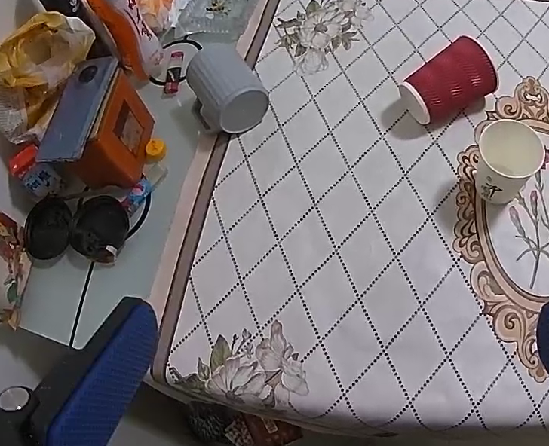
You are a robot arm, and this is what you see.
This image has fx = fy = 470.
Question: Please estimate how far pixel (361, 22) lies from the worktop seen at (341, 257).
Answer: 38.5 cm

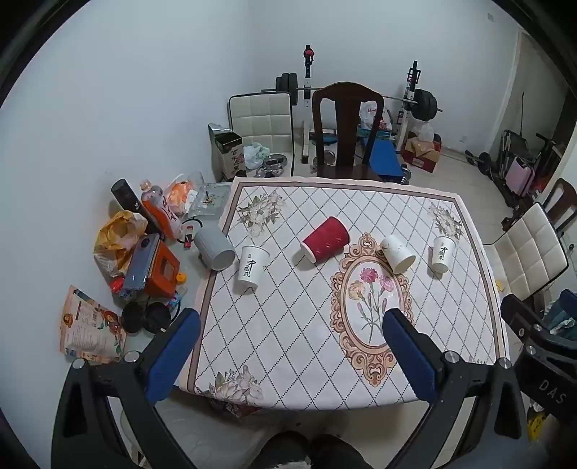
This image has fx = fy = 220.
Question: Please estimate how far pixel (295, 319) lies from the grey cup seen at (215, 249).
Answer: 25.6 cm

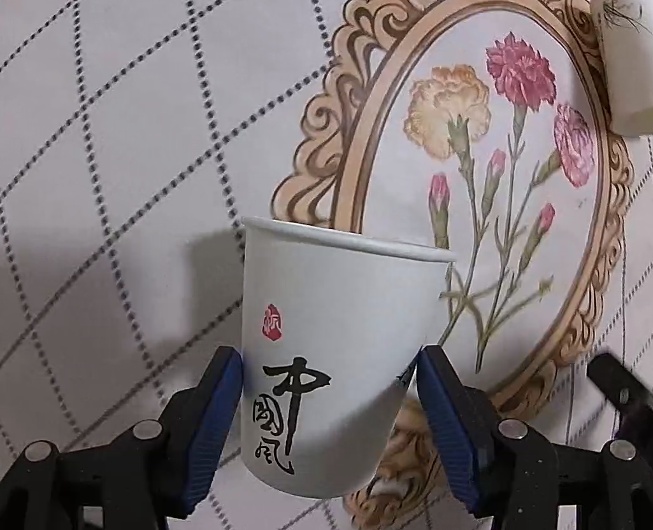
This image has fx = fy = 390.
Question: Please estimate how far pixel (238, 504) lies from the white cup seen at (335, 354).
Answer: 14.5 cm

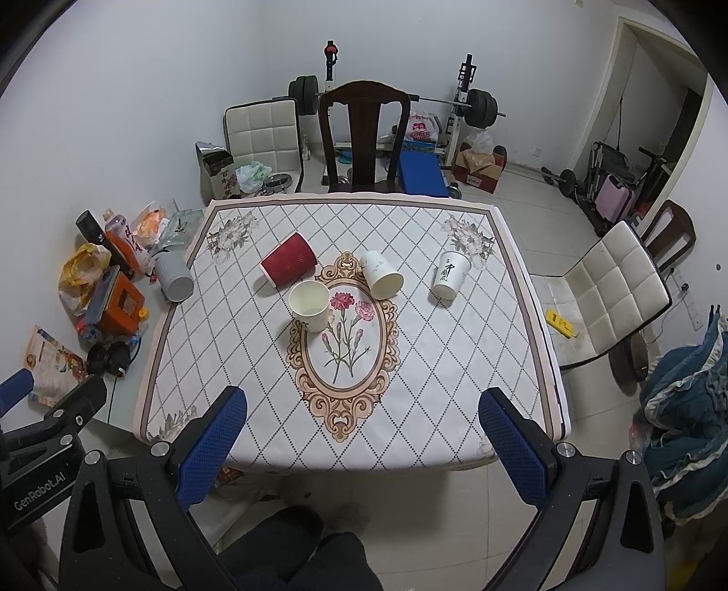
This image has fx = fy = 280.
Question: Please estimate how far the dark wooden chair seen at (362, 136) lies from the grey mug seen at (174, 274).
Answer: 105.9 cm

